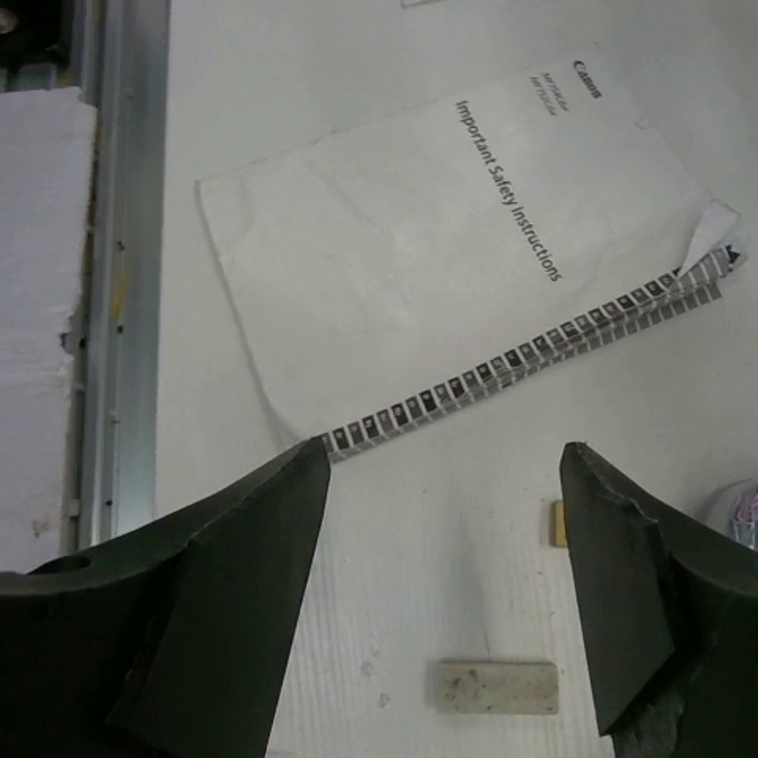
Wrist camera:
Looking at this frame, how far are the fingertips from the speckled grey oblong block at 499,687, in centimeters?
17.0 centimeters
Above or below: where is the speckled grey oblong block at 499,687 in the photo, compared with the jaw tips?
below
